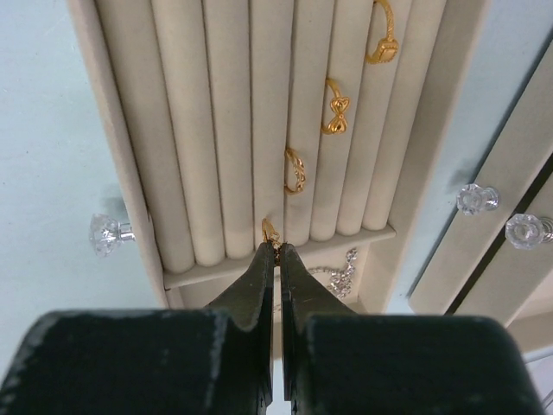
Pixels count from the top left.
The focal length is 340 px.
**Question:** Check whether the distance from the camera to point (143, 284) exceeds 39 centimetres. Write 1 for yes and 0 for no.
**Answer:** 0

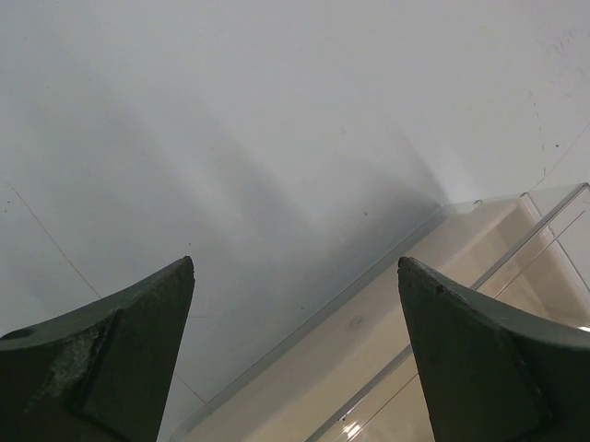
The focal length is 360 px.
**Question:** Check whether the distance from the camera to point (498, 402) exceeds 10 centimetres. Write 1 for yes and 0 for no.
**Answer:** 0

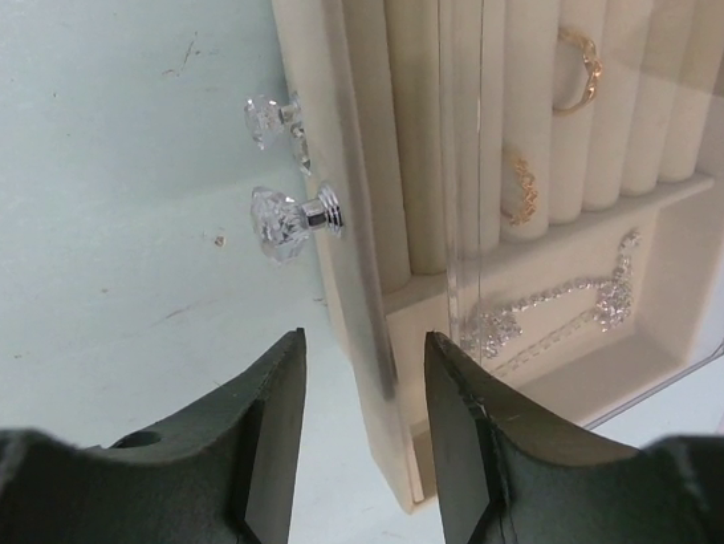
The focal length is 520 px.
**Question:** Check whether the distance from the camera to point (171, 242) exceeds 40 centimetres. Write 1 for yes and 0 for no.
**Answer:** 0

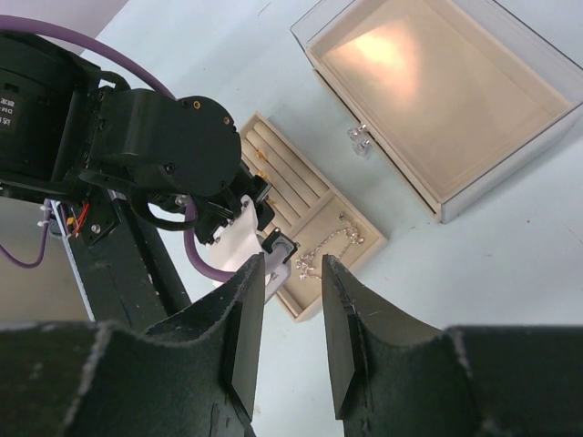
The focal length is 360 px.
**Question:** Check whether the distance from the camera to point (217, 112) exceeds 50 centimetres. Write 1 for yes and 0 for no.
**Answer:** 0

